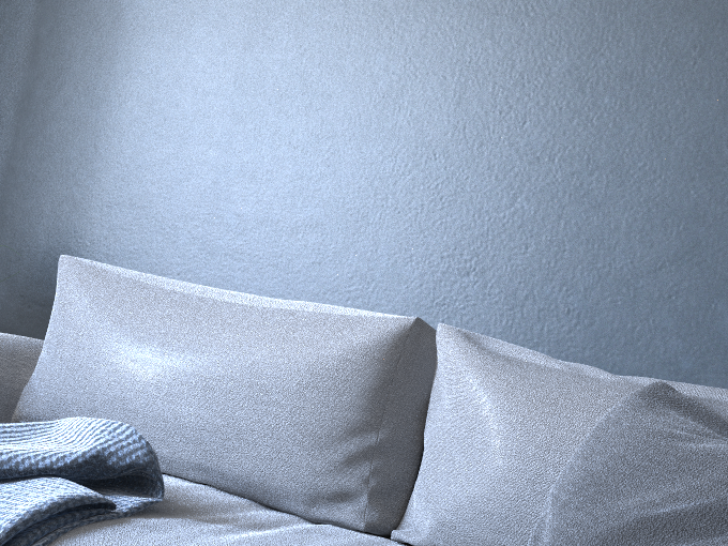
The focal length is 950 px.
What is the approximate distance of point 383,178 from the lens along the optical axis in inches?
81.7

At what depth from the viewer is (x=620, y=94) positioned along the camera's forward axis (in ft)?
6.20

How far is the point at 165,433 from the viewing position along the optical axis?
173 centimetres

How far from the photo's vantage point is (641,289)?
1.82m

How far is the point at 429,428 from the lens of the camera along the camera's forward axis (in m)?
1.64

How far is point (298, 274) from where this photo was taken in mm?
2130

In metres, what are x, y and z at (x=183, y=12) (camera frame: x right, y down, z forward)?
(-0.46, -0.66, 2.37)

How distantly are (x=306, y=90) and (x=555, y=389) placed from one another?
100 centimetres

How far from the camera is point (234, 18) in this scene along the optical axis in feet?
7.54

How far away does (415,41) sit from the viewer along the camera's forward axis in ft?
6.85

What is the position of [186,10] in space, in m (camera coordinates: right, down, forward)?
(-0.45, -0.67, 2.36)

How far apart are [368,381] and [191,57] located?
1.09 meters

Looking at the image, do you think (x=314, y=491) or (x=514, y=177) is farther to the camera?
(x=514, y=177)

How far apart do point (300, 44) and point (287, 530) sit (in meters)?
1.18

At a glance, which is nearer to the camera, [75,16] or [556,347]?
[556,347]

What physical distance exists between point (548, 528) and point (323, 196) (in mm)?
1036

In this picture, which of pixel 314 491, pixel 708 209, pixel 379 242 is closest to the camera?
pixel 314 491

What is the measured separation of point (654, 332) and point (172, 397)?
2.95 ft

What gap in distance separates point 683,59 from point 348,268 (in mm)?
792

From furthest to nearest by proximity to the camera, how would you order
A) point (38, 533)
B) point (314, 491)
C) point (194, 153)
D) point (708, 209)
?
point (194, 153) > point (708, 209) > point (314, 491) > point (38, 533)

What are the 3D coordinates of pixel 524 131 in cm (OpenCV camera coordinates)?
(33, -29, 196)

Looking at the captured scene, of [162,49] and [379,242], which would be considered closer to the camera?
[379,242]

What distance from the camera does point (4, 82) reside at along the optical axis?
8.53 feet
